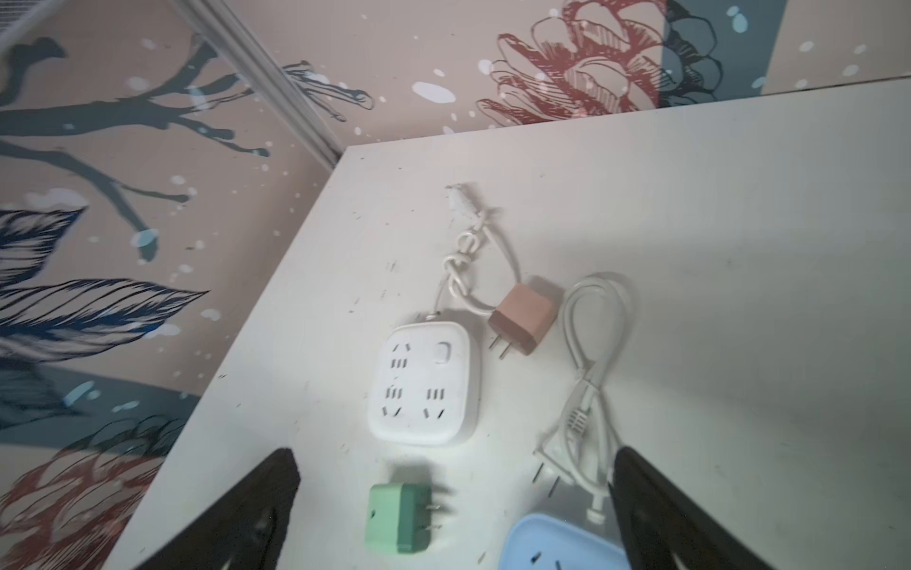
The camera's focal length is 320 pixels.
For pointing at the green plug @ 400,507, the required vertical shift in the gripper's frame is down.
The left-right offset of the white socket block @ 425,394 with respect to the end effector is 2 cm left.
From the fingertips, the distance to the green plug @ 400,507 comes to 19 cm.
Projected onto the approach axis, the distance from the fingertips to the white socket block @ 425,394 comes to 14 cm.
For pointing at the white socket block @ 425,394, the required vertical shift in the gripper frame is down.
